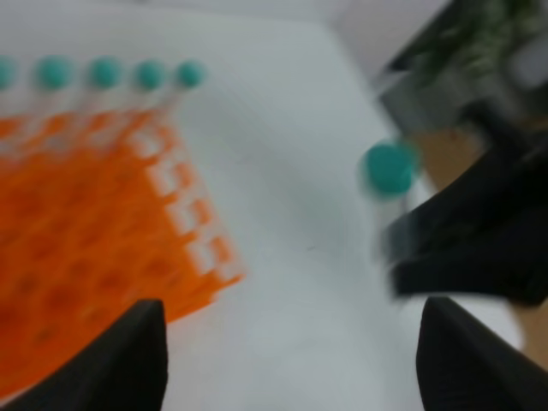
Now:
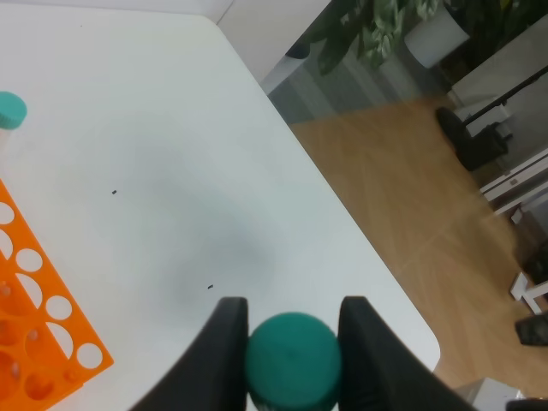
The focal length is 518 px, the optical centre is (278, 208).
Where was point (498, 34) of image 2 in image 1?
out of view
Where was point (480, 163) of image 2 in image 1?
out of view
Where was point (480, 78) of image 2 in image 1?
out of view
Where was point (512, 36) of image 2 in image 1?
out of view
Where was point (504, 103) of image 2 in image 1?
out of view
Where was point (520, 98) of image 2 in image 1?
out of view
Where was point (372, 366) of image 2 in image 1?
on the gripper
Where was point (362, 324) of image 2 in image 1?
on the gripper
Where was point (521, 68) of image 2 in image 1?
out of view
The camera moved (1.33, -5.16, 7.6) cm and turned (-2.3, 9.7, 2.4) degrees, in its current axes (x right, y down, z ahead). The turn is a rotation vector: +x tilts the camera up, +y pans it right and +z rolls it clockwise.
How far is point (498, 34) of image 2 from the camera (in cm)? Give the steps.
Same point in image 1: out of view, so can't triangulate
Depth by eye ~ 400.3 cm
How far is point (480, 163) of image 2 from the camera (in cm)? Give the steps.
Same point in image 1: out of view, so can't triangulate
Depth by eye ~ 368.8 cm
